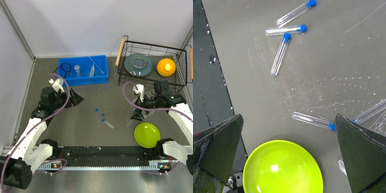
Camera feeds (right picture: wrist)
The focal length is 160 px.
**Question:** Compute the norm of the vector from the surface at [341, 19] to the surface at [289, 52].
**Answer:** Approximately 11.7 centimetres

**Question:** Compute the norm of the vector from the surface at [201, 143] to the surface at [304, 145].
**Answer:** Approximately 23.6 centimetres

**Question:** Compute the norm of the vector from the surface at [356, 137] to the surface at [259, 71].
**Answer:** Approximately 26.1 centimetres

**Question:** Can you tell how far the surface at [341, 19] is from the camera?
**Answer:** Approximately 29.6 centimetres

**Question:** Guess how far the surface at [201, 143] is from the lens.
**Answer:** Approximately 8.3 centimetres

